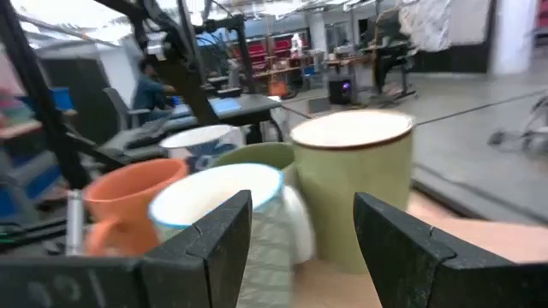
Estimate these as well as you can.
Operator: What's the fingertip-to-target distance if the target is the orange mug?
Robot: 16.2 cm.
